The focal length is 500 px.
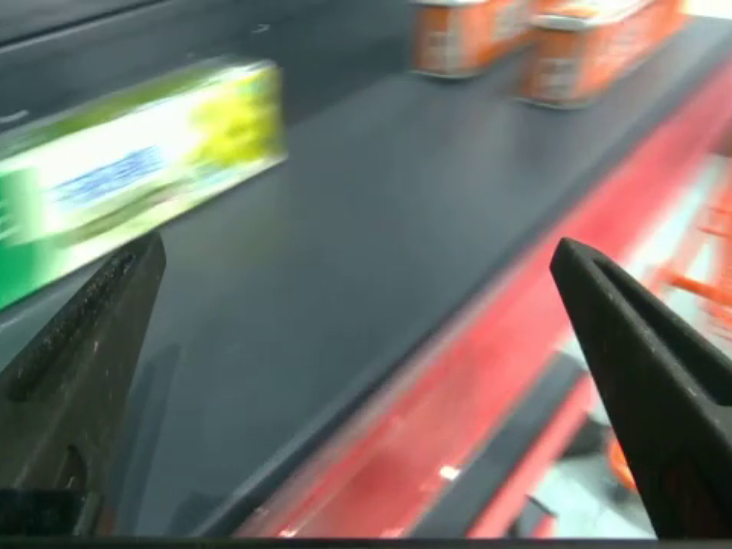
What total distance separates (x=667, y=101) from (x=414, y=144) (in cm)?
16.0

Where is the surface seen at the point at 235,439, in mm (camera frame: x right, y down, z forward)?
(-37, 47, 138)

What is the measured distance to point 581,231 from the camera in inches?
8.97

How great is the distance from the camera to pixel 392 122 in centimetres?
25.7

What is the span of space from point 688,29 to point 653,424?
0.386 m

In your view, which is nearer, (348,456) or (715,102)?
(348,456)

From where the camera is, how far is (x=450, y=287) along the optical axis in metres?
0.183

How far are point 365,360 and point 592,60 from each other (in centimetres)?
21.6

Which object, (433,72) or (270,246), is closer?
(270,246)

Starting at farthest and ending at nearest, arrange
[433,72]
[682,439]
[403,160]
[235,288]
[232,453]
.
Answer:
[433,72] → [403,160] → [235,288] → [232,453] → [682,439]

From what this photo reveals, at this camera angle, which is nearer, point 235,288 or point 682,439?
point 682,439

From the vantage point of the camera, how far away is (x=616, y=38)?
287mm

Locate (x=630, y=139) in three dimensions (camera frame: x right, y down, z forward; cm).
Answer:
(13.3, -6.8, 26.6)

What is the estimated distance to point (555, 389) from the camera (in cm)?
65.5

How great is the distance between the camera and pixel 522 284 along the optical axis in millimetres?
195

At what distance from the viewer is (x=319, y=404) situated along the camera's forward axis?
5.80 inches

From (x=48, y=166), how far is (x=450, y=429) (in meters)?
0.158

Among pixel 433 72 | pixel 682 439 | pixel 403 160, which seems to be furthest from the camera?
pixel 433 72

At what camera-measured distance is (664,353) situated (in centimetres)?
9.4

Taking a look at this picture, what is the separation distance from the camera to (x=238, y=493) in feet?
0.423

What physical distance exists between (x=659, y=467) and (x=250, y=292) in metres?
0.126

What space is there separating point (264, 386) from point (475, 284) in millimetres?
85

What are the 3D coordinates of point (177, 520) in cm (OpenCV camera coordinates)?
(-4.9, 6.4, 12.3)
